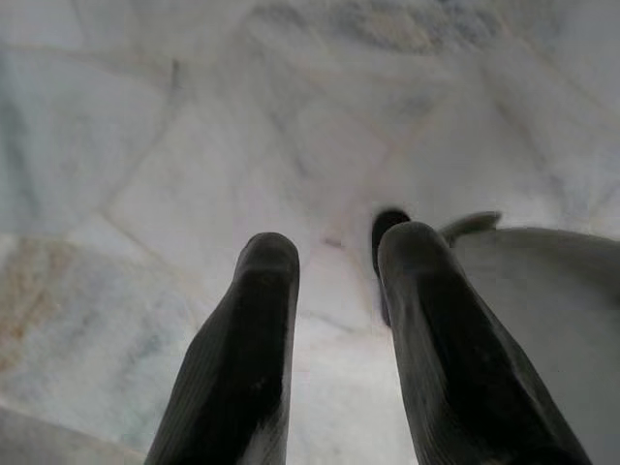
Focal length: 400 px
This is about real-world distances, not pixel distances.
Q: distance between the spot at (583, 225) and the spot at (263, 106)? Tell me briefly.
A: About 54.9 centimeters apart.
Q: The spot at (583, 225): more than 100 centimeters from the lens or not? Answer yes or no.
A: no
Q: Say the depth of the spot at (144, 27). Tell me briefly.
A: 65.6 centimeters or so.
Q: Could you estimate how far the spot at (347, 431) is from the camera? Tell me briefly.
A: Looks like 66.0 centimeters.
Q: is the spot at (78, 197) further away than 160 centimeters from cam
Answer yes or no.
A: no
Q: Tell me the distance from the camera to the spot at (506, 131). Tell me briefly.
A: 62.2 centimeters or so.
